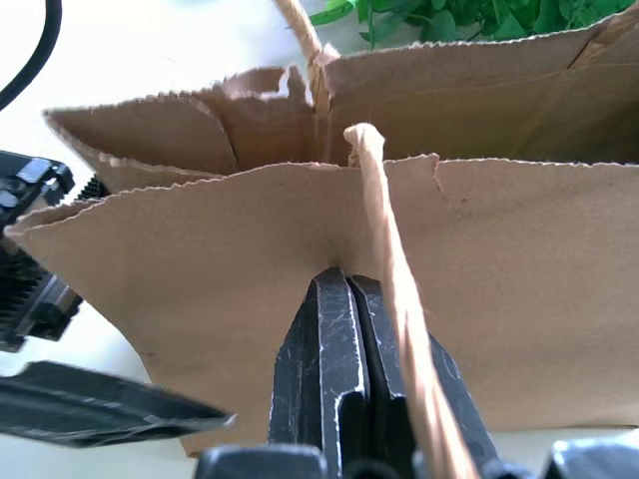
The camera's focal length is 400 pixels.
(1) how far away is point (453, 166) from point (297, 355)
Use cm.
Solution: 5.2
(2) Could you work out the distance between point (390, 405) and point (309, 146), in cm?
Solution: 7.2
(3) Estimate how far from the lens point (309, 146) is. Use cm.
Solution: 10.8
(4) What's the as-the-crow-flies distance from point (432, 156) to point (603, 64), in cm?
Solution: 6.4
